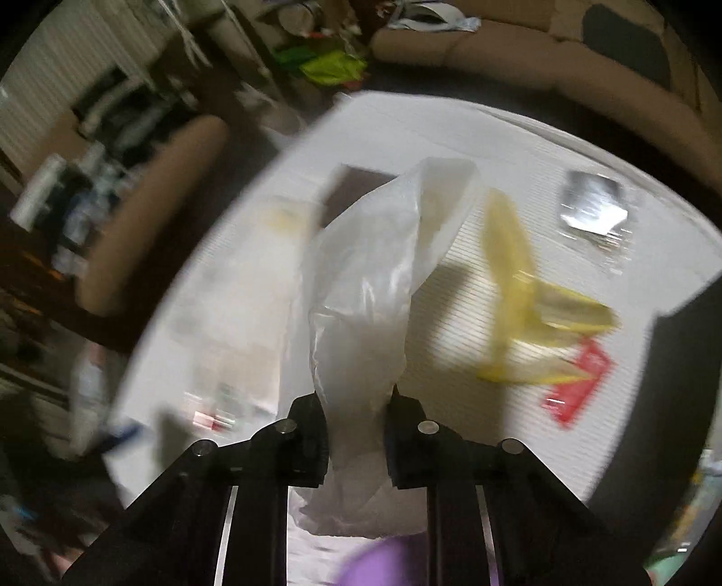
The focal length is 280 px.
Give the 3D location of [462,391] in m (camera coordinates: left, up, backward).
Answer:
(-0.084, -0.072, -0.196)

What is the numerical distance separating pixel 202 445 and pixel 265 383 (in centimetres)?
19.4

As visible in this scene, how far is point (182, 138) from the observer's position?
2.024 ft

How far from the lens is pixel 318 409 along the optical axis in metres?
0.089

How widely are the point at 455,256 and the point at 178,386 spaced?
0.347 m

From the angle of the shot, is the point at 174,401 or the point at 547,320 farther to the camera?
the point at 174,401

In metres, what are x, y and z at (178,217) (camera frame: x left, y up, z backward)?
(0.525, 0.242, -0.686)

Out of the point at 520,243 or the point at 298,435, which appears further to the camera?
the point at 520,243

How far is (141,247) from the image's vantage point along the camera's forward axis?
617 mm

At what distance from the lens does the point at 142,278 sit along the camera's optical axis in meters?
0.654

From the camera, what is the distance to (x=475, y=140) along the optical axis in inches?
11.36

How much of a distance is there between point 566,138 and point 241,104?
34.25 inches

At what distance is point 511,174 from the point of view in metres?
0.255

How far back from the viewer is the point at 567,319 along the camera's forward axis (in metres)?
0.180

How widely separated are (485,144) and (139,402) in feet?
1.943

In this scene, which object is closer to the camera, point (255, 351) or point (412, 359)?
point (412, 359)

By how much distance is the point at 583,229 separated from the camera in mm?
201

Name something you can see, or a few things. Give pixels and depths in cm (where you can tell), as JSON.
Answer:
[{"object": "striped table", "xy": [519, 148], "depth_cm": 26.3}, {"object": "plastic bag", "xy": [361, 307]}]
